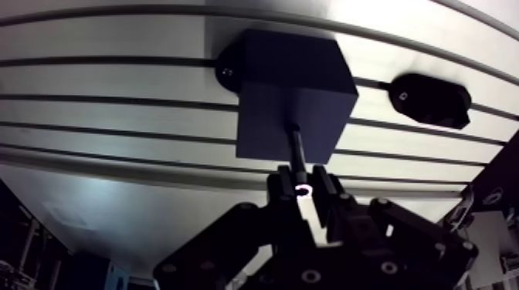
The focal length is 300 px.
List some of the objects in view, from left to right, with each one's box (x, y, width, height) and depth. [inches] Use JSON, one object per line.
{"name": "dark blue box", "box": [236, 30, 122, 134], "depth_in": 7.1}
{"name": "black plastic mount", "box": [388, 73, 84, 56], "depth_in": 9.3}

